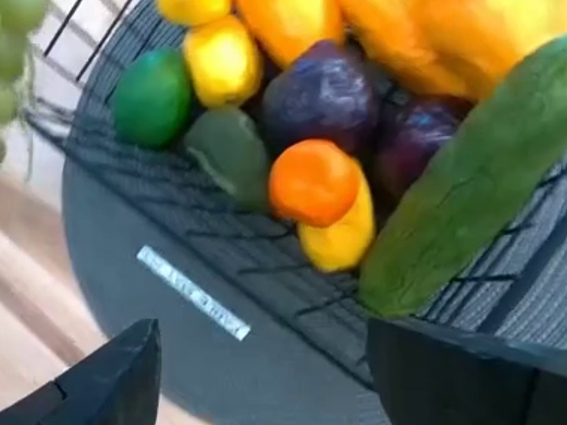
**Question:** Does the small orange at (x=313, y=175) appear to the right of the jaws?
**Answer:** Yes

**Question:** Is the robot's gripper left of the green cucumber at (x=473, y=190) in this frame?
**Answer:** Yes

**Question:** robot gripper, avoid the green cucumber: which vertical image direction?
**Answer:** down

